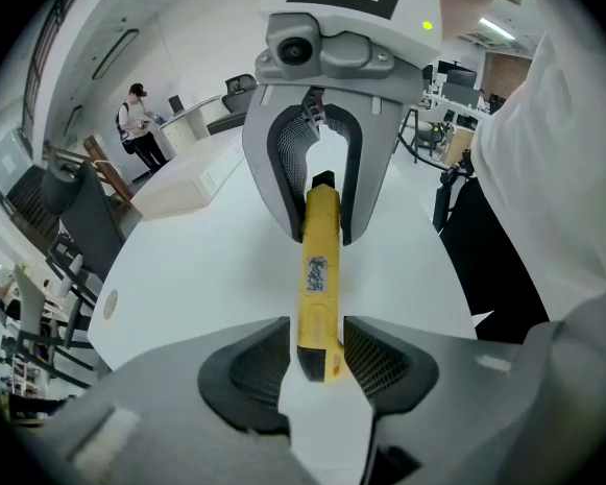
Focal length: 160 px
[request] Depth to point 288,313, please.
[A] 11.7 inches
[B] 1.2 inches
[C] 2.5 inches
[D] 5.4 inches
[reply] D
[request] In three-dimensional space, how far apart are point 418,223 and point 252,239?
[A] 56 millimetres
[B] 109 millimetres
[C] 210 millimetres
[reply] C
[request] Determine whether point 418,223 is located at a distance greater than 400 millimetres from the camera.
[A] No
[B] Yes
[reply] A
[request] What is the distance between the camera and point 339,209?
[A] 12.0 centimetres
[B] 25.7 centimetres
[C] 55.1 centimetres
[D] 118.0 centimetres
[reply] A
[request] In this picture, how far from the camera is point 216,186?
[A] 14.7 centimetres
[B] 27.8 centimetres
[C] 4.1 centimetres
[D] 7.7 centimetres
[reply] B
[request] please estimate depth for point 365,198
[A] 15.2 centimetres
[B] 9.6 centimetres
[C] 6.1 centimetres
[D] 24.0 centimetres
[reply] B
